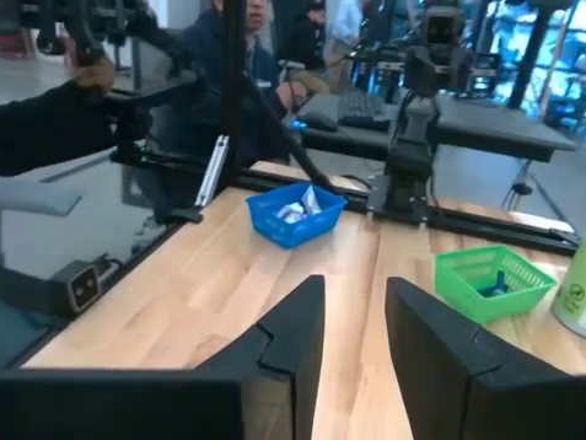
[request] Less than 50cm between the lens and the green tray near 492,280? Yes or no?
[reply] no
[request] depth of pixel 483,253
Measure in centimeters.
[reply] About 61.8cm from the camera.
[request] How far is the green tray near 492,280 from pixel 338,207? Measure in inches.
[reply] Straight line: 11.2in.
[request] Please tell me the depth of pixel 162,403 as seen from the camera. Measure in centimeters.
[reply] I'd estimate 3.5cm.
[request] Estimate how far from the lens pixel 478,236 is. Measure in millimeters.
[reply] I'd estimate 767mm.
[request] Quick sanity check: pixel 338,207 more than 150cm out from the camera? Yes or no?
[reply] no
